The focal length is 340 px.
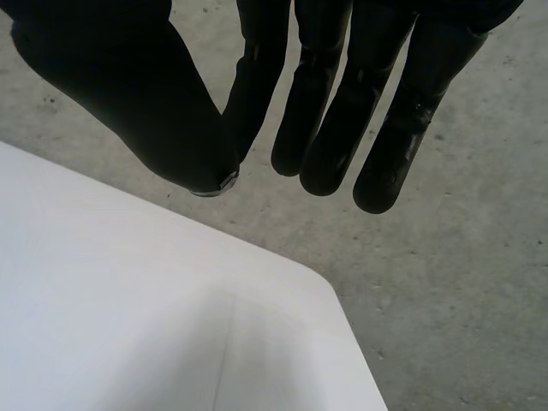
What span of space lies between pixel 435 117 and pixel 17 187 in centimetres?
50.3

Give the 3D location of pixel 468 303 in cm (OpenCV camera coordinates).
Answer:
(30.3, 15.5, 51.3)

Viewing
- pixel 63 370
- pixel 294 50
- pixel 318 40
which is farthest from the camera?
pixel 294 50

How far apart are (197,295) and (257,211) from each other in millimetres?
211

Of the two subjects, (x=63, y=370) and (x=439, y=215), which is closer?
(x=63, y=370)

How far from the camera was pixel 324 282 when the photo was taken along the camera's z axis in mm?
464

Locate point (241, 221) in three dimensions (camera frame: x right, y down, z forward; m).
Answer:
(-0.042, 0.027, 0.482)

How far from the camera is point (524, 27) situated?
0.435 meters

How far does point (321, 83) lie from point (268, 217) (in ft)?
1.145

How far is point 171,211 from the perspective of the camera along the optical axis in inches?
18.55

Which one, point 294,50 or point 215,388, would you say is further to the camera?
point 294,50

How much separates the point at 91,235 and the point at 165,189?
17.2 centimetres

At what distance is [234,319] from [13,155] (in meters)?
0.360

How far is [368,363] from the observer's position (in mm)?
534

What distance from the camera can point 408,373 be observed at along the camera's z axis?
0.537m

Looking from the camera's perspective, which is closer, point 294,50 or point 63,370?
point 63,370

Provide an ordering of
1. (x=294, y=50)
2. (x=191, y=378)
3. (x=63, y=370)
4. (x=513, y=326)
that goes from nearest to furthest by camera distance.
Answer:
(x=63, y=370) < (x=191, y=378) < (x=294, y=50) < (x=513, y=326)

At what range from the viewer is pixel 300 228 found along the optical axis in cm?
48.6

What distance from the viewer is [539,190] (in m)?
0.478

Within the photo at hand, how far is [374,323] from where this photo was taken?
51.8cm

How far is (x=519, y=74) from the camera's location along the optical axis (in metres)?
0.446

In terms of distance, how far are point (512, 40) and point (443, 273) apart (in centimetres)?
33.0

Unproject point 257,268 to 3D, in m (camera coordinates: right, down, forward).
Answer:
(-0.017, 0.079, 0.406)
